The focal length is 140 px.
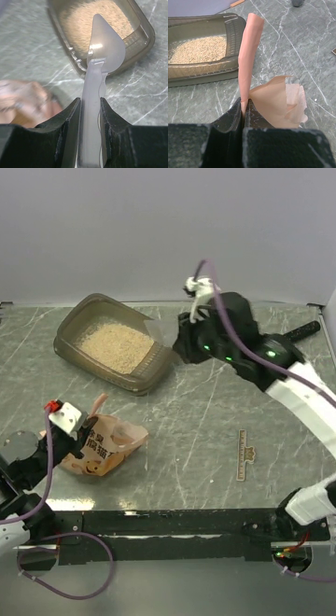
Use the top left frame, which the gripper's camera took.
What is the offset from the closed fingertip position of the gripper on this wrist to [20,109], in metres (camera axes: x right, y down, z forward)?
(-0.155, 0.041, 0.185)

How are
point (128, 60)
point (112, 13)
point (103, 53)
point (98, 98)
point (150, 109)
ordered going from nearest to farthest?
1. point (98, 98)
2. point (103, 53)
3. point (128, 60)
4. point (150, 109)
5. point (112, 13)

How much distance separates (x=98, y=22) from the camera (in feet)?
0.626

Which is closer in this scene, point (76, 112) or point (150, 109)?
point (76, 112)

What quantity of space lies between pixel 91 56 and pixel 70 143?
0.113 m

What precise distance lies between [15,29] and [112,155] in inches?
25.37

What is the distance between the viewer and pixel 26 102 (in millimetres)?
356

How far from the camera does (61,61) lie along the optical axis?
0.506 m

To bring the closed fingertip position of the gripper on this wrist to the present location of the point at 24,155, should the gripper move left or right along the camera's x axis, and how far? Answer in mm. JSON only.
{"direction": "left", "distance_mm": 24}

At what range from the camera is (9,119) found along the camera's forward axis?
11.74 inches

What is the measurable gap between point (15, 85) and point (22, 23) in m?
0.312

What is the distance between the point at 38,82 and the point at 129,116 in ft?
1.114

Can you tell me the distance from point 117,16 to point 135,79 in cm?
23.2

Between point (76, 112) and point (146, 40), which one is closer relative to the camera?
point (76, 112)

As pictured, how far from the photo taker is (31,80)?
52.2 cm

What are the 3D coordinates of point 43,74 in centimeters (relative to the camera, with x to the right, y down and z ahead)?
(-14.8, -3.7, 51.5)

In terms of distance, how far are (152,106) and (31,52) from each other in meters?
0.473

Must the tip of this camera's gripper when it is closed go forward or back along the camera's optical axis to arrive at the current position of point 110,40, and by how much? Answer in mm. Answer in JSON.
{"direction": "forward", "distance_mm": 28}

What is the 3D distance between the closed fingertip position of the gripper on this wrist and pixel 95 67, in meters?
0.041

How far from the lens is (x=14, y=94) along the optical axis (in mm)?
362

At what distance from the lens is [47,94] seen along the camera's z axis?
1.386ft

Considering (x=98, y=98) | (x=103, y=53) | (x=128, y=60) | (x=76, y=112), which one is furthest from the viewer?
(x=128, y=60)

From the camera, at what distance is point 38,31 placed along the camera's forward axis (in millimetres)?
550

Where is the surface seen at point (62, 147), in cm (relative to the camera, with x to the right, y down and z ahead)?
(-1.1, 3.2, 7.0)

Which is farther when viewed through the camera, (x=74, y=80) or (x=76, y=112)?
(x=74, y=80)

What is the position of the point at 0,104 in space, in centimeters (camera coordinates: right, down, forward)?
(-18.8, 4.6, 32.2)

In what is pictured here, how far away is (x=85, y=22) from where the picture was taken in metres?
0.493
